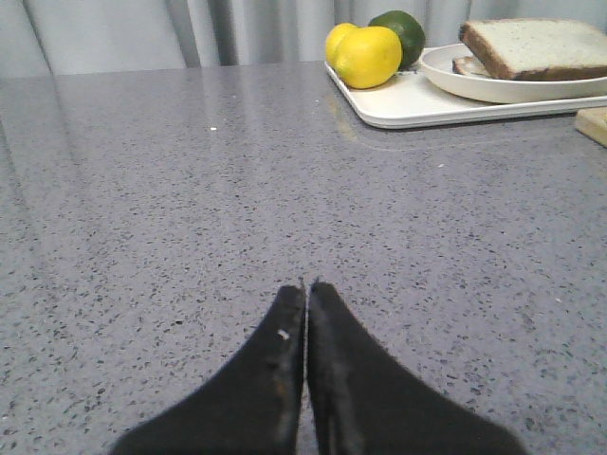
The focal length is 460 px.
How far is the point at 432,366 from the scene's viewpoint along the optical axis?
0.586 ft

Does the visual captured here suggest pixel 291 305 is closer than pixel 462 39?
Yes

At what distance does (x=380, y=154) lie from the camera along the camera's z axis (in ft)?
1.17

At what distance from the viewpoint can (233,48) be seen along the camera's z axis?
2.308ft

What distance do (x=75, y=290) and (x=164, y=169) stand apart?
0.14 metres

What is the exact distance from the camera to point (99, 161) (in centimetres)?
37.8

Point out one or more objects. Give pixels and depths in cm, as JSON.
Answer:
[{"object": "tray", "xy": [408, 104], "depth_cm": 46.8}, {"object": "bread", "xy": [537, 45], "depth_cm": 44.9}]

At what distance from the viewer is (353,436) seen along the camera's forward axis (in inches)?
2.46

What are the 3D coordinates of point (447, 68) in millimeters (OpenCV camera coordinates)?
(166, -160, 544)

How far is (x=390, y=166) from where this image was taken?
0.34 meters

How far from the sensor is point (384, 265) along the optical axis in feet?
0.76

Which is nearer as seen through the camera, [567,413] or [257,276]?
[567,413]

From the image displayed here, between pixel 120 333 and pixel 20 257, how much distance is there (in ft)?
0.33

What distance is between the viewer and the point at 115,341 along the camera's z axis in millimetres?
200

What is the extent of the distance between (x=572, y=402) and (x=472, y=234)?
0.10 meters

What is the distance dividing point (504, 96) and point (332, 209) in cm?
23.3

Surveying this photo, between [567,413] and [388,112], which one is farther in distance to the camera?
[388,112]

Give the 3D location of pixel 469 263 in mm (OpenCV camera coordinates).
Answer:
(81, 28, 230)
